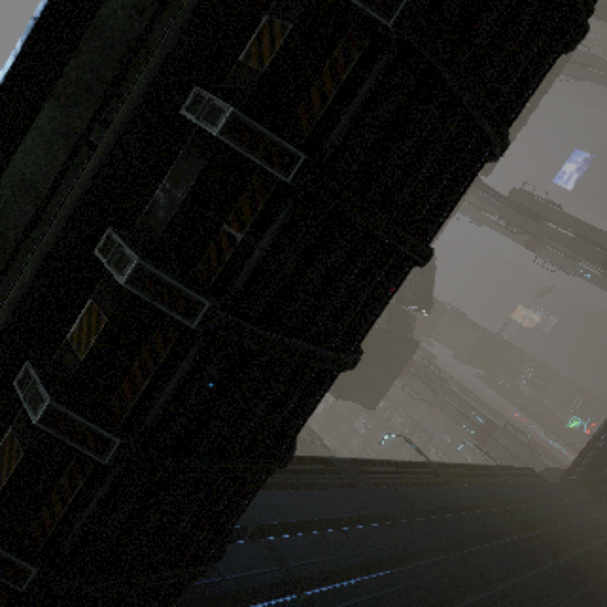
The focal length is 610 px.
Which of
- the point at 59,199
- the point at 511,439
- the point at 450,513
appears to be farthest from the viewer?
the point at 511,439

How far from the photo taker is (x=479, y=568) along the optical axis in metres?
13.6

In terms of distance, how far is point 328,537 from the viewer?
1058 cm

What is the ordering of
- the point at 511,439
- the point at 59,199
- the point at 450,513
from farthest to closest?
the point at 511,439, the point at 450,513, the point at 59,199

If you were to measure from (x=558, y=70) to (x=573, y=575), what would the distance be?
1375 inches

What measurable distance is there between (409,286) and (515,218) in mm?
9577

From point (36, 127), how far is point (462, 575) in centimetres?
1166

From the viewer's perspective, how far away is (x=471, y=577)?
1294 cm

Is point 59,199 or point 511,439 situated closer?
point 59,199

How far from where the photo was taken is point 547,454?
66528 mm

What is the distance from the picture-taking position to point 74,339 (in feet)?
16.1

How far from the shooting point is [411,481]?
17468 millimetres

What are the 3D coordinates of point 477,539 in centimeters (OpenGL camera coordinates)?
(402, -545, -1527)

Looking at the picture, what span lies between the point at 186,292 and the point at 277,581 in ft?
18.2

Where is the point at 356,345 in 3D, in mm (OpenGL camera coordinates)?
(555, -414, -6732)

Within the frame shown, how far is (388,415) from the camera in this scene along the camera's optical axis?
78724 mm

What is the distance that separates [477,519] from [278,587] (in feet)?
30.7

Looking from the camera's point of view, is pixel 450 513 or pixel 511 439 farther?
pixel 511 439

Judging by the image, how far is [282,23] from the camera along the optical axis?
436 centimetres

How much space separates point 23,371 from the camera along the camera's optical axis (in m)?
4.97

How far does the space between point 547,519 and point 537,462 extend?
31687 mm

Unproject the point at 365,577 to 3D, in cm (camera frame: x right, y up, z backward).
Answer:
(95, -432, -1031)
